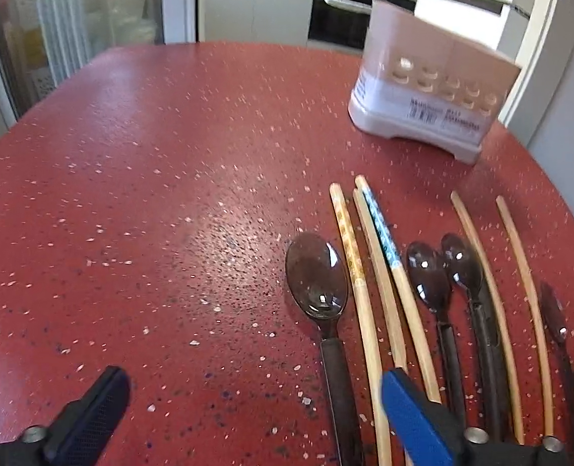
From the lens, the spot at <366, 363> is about 5.3 inches away.
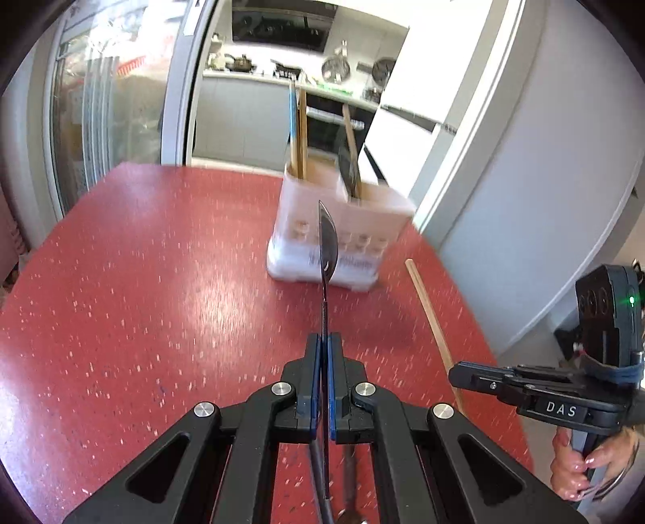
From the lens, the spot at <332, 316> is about 12.1 inches away.
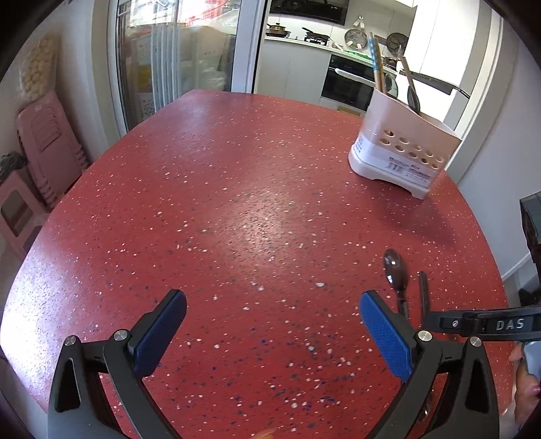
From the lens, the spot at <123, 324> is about 4.8 inches away.
